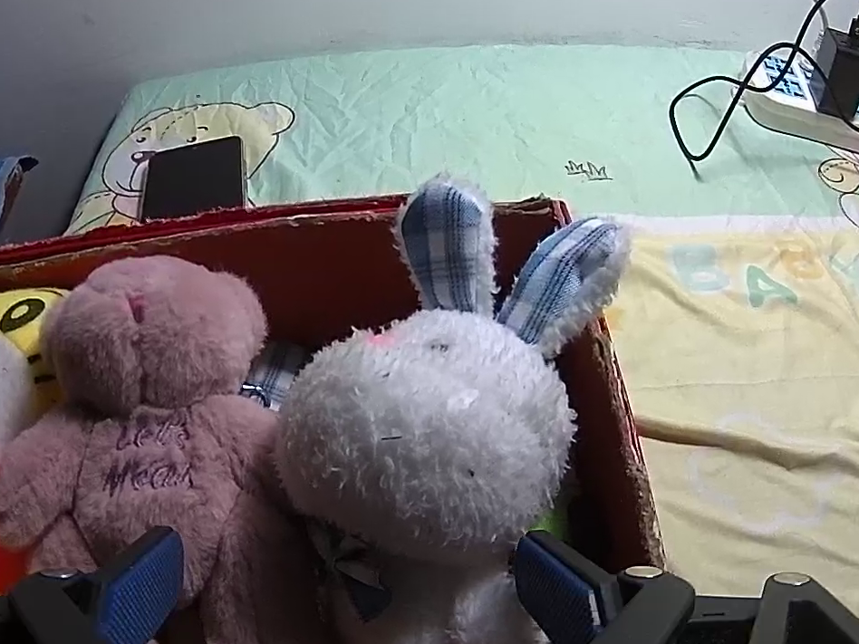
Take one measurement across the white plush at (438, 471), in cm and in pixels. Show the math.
True size ≈ 7.1 cm
Opposite edges: (277, 441), (555, 493)
Size in the image = sqrt((555 - 277)^2 + (493 - 441)^2) = 283 px
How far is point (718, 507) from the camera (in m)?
0.296
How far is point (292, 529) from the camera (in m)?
0.189
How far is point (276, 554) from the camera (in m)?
0.183
